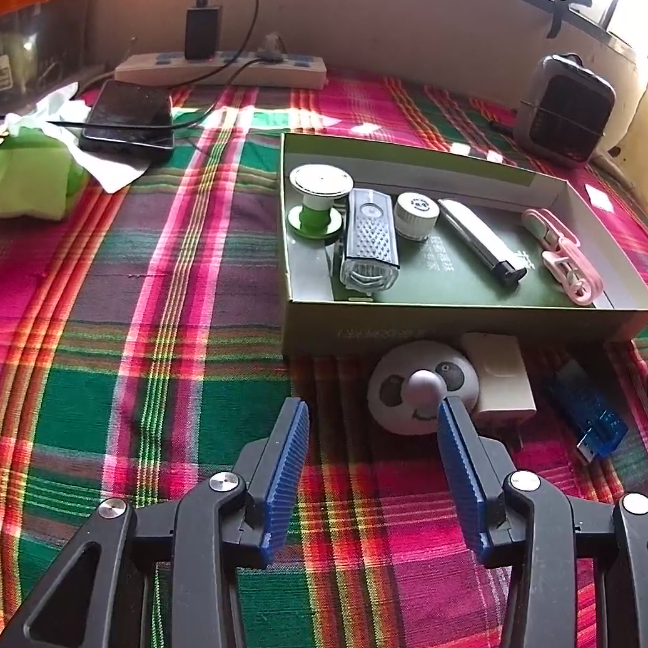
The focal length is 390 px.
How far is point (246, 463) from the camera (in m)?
0.086
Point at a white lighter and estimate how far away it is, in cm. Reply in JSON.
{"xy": [480, 239], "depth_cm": 23.8}
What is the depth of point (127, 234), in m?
0.188
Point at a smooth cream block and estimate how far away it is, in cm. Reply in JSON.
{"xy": [499, 379], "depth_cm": 16.0}
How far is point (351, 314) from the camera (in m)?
0.148
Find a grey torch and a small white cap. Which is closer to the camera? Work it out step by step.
Grey torch: at (367, 246), depth: about 18.5 cm
Small white cap: at (416, 214), depth: about 22.4 cm
Depths: 18.5 < 22.4
Closer: grey torch
